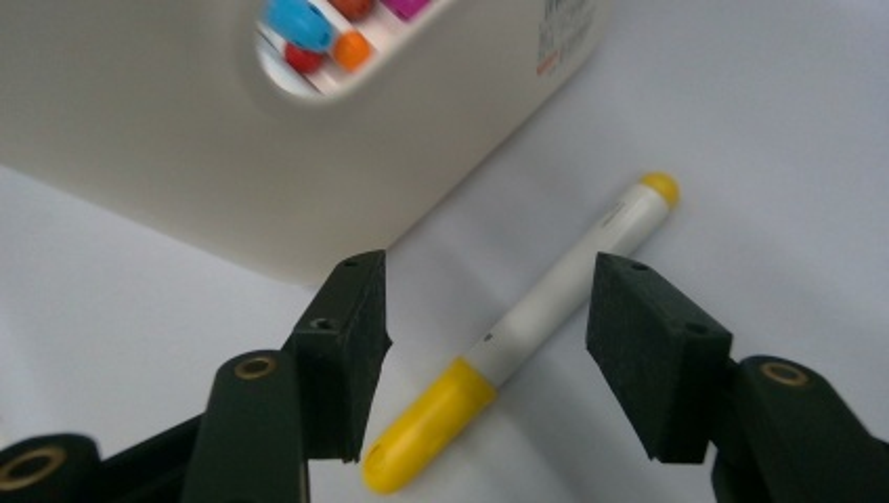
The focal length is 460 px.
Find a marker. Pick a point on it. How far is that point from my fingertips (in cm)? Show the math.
Where the fingertips would meet: pixel (480, 278), depth ≈ 11.2 cm
Marker: pixel (462, 392), depth ≈ 13.8 cm
Ahead = object depth - fingertip depth = 13.8 - 11.2 = 2.6 cm
Right of the fingertips ≈ -0.3 cm
Down from the fingertips ≈ 3.6 cm
Distance = √(ahead² + right² + down²) = √(2.6² + (-0.3)² + 3.6²) = 4.5 cm
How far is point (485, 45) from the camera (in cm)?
11.2
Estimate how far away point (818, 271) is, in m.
0.144
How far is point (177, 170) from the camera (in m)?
0.080
